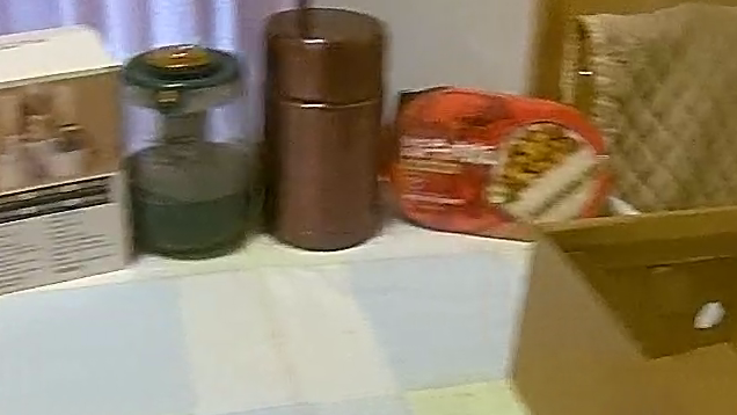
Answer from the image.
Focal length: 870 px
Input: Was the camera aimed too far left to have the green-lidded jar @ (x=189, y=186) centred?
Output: no
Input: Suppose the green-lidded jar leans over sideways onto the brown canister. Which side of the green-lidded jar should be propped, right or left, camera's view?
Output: right
